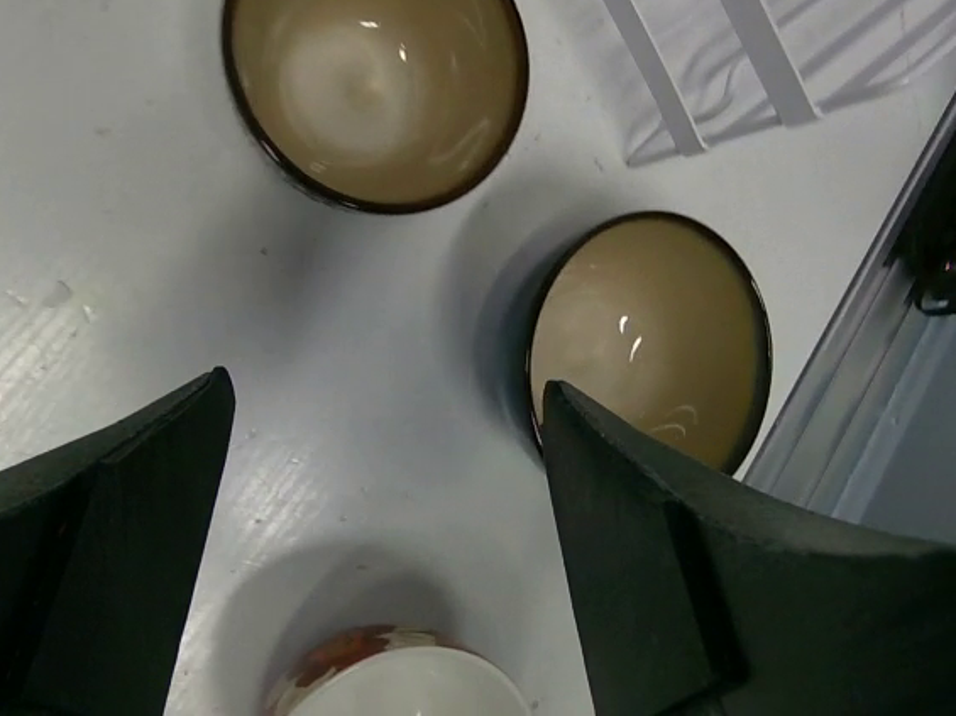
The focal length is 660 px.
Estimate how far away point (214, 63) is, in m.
0.27
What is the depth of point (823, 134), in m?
0.39
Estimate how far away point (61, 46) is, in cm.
24.6
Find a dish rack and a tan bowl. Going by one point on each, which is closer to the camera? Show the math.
Dish rack: at (762, 17), depth ≈ 23.2 cm
Tan bowl: at (374, 48), depth ≈ 27.7 cm
Comparison: 23.2 < 27.7
Closer: dish rack
